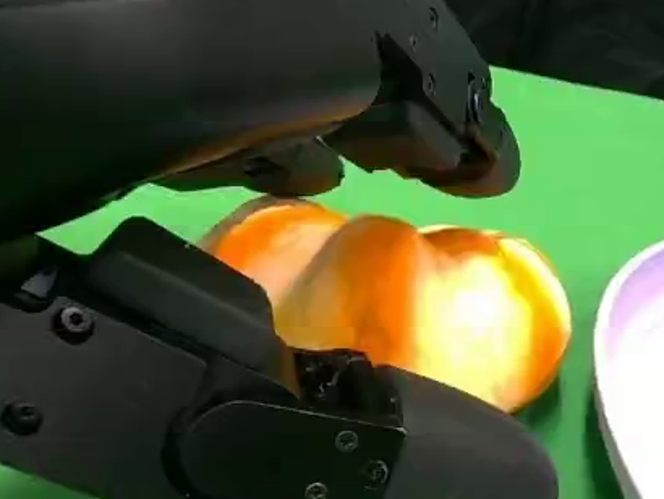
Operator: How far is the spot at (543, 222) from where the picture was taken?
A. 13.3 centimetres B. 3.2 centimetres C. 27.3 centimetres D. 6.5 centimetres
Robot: C
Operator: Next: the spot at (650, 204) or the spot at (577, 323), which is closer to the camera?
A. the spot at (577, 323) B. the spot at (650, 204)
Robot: A
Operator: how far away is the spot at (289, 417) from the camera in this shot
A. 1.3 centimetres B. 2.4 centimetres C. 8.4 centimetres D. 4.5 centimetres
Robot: C
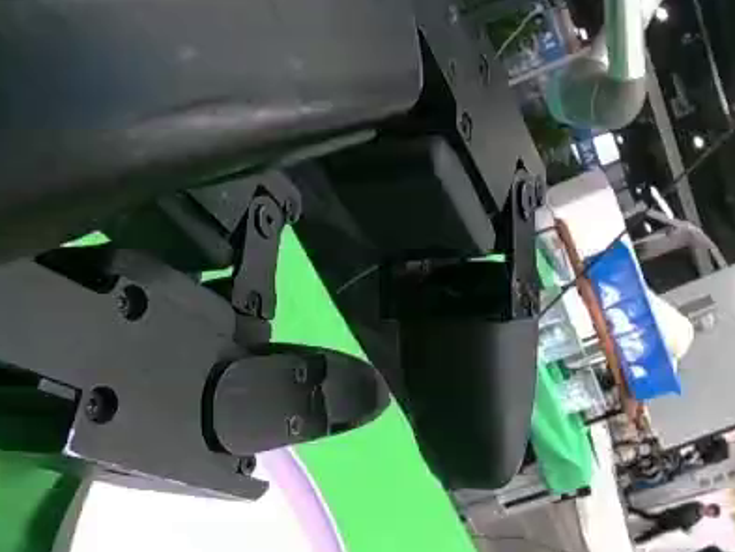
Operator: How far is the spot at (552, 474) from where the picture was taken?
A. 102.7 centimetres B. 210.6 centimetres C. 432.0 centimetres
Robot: A
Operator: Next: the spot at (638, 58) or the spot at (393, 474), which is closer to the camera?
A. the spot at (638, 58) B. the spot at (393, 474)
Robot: B
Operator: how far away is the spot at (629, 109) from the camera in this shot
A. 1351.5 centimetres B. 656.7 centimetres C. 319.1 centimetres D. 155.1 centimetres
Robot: D
